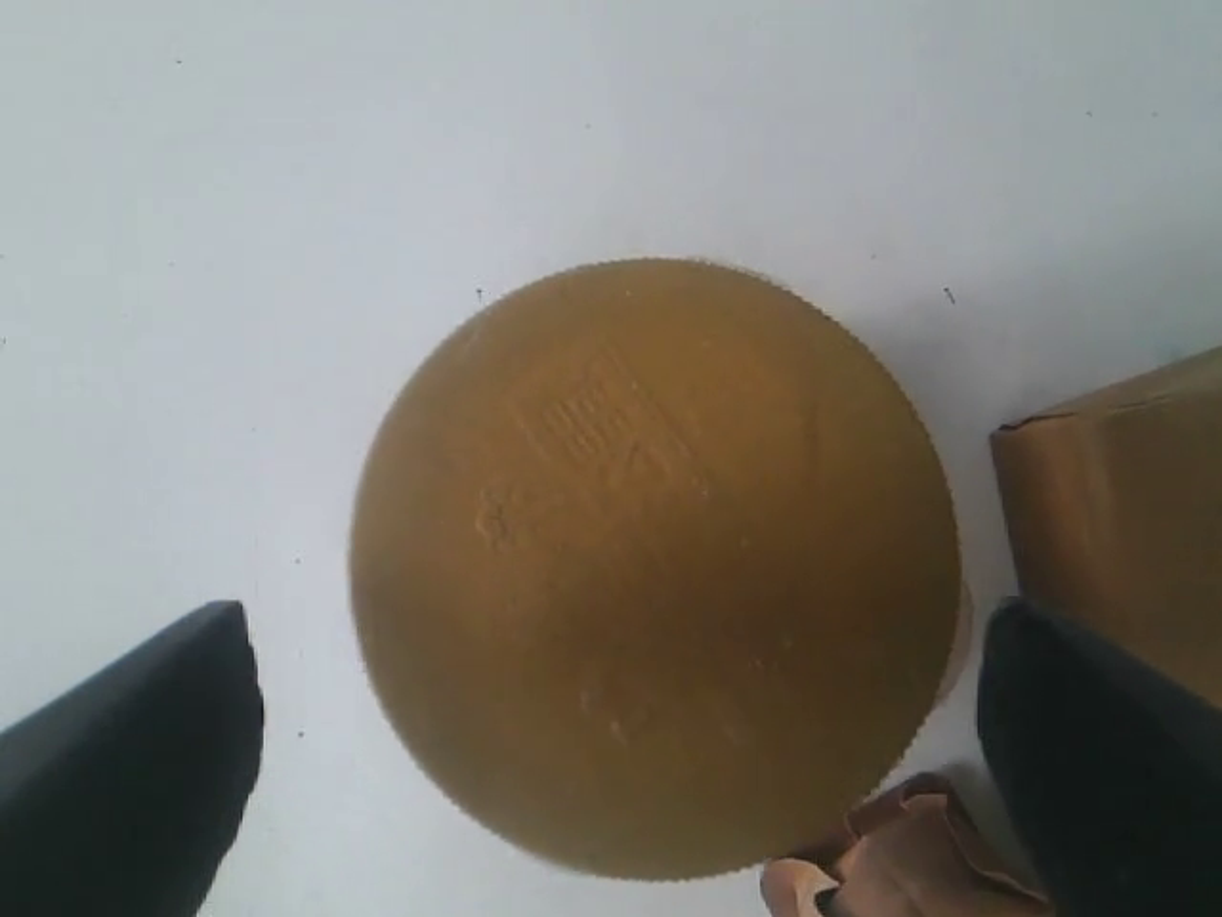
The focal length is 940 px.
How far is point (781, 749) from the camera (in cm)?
13.6
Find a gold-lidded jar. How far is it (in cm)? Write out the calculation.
Position in the image: (650, 562)
Opposite edges: (460, 329), (847, 806)
Size in pixels = √((847 − 460)² + (806 − 329)²) = 614 px
Physical size ≈ 9.1 cm
Depth = focal length × physical size ÷ size in pixels = 940 × 9.1 ÷ 614 = 13.9 cm
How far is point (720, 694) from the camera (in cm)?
13.7
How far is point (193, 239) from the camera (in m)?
0.326
